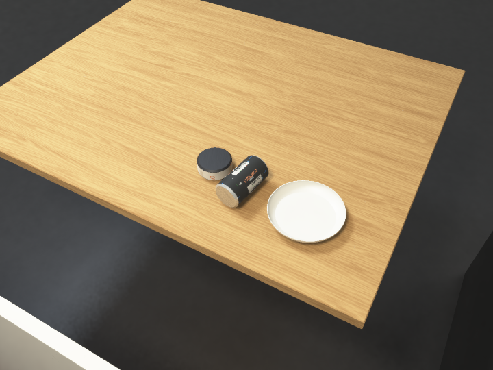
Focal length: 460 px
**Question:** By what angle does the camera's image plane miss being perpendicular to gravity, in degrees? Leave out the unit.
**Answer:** 42

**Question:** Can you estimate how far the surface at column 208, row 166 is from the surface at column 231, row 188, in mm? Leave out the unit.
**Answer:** 114

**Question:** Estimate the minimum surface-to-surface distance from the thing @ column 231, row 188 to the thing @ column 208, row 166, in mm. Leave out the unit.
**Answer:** 22

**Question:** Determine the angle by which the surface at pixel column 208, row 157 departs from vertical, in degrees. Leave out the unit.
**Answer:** 90

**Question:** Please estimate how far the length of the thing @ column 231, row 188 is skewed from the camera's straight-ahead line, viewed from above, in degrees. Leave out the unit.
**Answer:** 38

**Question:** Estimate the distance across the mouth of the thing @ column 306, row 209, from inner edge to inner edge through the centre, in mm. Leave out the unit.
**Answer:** 170

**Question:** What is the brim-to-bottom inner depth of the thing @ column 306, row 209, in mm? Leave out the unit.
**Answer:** 20

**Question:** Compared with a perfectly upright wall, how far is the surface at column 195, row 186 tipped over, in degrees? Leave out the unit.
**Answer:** 90

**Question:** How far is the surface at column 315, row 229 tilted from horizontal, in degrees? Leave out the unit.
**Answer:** 0

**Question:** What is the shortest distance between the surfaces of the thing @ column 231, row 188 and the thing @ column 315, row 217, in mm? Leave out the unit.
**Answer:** 39

